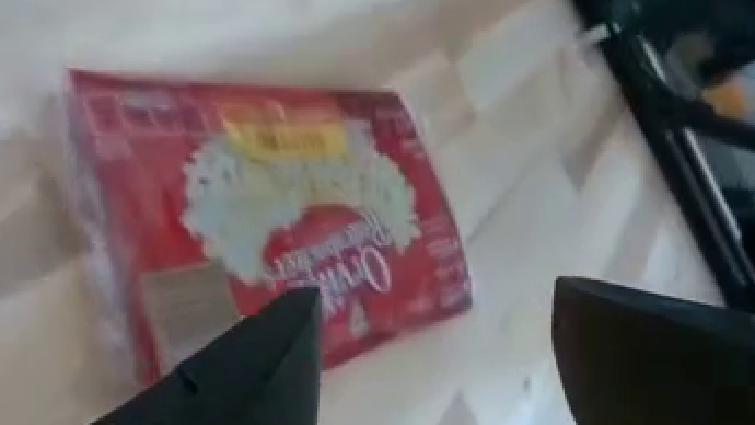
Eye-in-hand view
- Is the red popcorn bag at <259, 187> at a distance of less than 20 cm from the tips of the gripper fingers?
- Yes
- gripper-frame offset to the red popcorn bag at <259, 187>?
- Left 4.9 cm / down 2.8 cm / forward 13.8 cm
